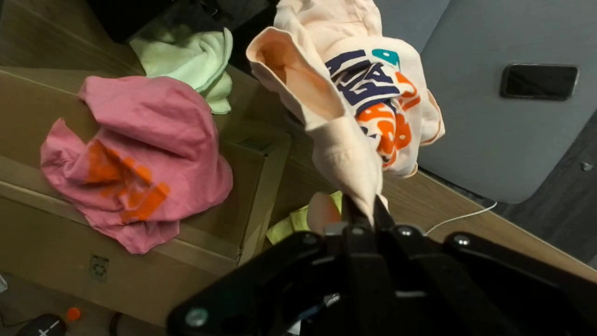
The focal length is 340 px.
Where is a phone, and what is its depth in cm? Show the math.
Pixel: (539, 81)
Opposite edges: (500, 81), (575, 83)
Span in the image = sqrt((575 - 500)^2 + (83 - 81)^2) = 75 px
Real span ≈ 16.3 cm
Distance from the camera = focal length * real span / span in the image = 340 * 16.3 / 75 = 73.9 cm
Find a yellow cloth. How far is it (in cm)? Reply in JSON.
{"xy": [293, 224], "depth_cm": 78.6}
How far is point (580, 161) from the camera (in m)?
1.377
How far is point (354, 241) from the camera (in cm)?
12.2
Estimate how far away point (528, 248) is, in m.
0.753
